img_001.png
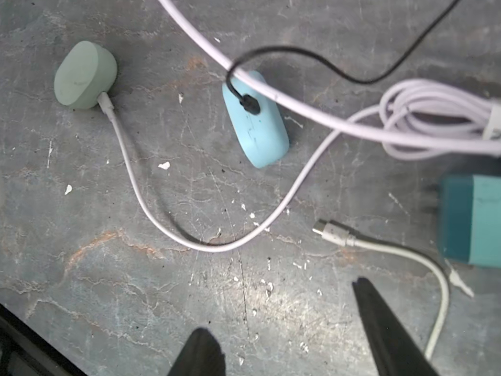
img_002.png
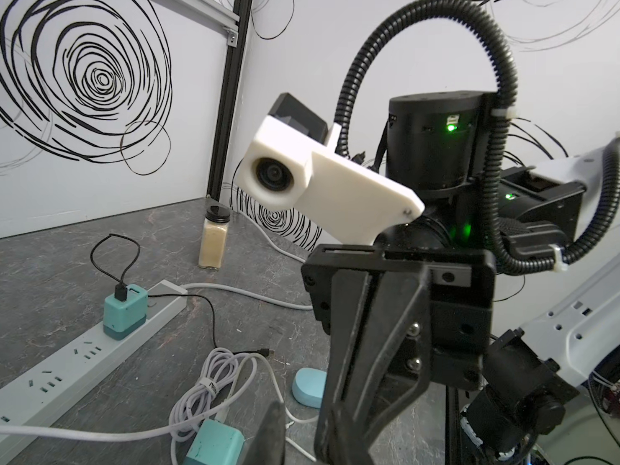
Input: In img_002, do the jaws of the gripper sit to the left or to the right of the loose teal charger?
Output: Right
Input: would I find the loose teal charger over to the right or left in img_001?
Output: Right
